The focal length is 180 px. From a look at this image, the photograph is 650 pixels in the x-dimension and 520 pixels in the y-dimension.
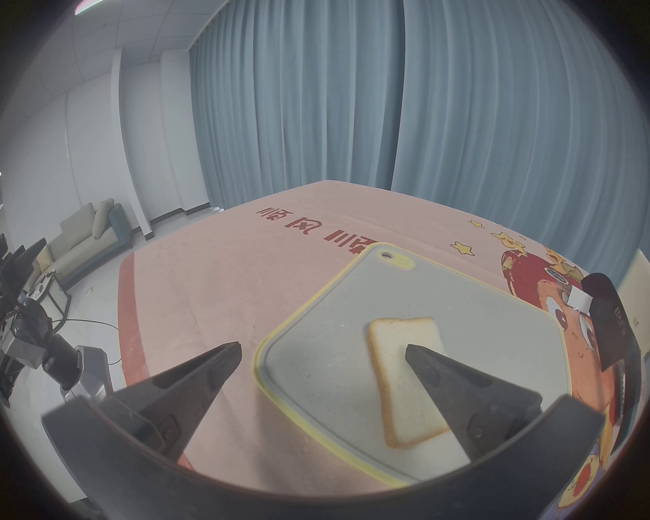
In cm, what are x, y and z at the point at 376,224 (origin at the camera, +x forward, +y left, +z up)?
(26.5, -8.1, 5.6)

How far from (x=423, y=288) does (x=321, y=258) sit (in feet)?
0.357

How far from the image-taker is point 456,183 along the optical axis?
2.264ft

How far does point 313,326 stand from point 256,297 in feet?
0.195

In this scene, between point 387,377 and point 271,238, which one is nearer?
point 387,377

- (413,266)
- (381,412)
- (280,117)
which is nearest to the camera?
(381,412)

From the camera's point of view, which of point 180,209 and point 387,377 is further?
point 180,209

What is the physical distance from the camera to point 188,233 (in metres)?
0.260

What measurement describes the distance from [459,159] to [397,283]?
0.881 m

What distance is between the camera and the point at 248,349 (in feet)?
0.357

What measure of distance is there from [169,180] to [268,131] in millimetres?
2377

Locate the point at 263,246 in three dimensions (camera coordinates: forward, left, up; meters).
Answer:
(0.215, 0.077, 0.017)

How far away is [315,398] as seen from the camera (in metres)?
0.083

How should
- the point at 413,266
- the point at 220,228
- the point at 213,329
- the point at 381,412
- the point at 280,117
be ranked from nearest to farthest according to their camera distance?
the point at 381,412, the point at 213,329, the point at 413,266, the point at 220,228, the point at 280,117

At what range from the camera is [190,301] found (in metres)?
0.141

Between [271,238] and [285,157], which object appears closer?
[271,238]

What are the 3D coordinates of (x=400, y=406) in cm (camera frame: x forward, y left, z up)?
(7.6, -4.3, -8.2)

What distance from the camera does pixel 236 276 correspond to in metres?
0.169

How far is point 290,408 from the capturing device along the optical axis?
79 mm

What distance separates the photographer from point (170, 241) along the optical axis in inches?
9.31

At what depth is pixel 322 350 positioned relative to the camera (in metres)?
0.108

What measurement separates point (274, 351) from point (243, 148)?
1951 mm
